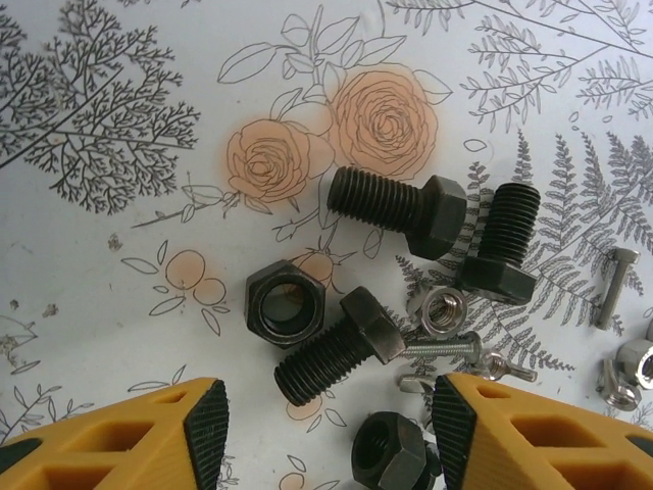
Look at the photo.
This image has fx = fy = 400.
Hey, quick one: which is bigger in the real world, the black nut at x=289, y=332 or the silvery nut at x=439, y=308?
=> the black nut
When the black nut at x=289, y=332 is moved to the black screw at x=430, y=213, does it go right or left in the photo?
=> right
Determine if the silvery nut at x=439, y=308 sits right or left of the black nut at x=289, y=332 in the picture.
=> right
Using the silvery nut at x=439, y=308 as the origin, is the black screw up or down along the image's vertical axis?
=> up
